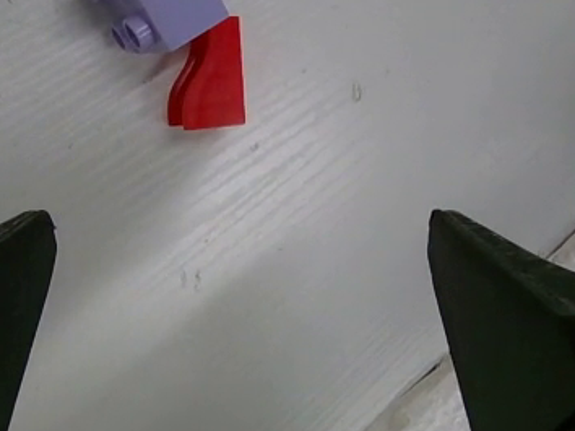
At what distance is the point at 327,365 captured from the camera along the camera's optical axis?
0.239 meters

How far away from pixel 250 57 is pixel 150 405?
116mm

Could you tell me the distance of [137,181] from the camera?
7.49 inches

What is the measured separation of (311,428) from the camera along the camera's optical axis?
241 millimetres

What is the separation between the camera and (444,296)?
0.466 ft

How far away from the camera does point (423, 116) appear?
23.7cm

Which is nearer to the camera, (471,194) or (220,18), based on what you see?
(220,18)

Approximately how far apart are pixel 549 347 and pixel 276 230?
5.19 inches

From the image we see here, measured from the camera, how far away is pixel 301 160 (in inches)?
8.50

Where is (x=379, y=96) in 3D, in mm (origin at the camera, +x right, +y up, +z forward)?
(33, 42, 226)

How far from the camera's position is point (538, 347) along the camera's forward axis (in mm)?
96

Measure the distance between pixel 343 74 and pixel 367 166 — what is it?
0.035 metres

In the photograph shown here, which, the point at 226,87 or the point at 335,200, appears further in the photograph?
the point at 335,200

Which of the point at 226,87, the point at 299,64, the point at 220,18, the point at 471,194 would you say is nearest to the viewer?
the point at 220,18

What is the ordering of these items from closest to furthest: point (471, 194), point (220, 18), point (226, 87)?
point (220, 18)
point (226, 87)
point (471, 194)

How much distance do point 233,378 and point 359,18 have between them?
130mm

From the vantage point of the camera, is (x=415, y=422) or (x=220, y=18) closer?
(x=220, y=18)

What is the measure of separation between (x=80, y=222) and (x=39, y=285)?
4.4 cm

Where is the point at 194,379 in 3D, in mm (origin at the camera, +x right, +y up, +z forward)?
(-31, -54, 213)

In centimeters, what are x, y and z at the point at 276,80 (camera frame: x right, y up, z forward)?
(-0.4, 4.4, 20.5)

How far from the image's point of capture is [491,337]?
11.5 cm

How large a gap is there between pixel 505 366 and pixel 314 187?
120 mm

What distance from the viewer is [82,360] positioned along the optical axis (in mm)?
194
